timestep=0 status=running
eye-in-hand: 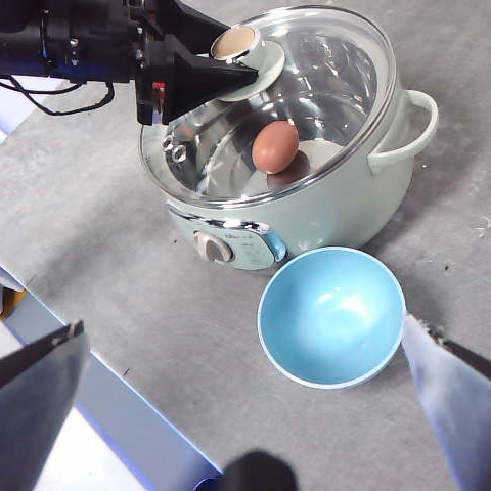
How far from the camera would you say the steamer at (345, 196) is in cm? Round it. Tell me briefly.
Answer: Roughly 36 cm from the viewpoint.
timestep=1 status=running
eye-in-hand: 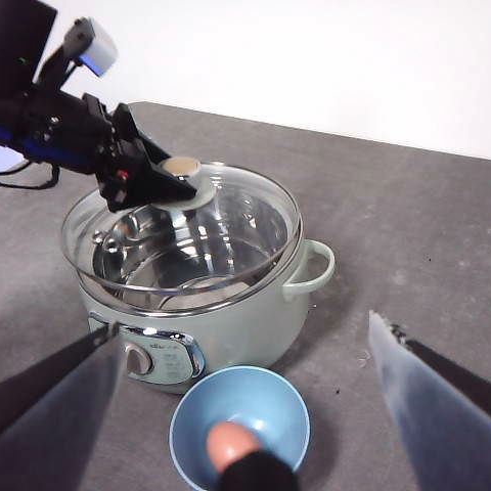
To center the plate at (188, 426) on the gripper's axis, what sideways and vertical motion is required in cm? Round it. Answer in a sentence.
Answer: That's 6 cm to the left and 23 cm down.
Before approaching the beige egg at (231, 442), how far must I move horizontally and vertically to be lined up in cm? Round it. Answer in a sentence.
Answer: Translate 2 cm to the left and 23 cm down.
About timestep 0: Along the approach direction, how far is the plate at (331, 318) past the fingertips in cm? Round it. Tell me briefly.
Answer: 24 cm ahead.
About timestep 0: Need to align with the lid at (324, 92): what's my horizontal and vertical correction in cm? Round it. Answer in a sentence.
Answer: Translate 7 cm to the right and 5 cm up.
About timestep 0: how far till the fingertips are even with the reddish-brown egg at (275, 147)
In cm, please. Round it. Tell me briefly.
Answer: 33 cm or so.
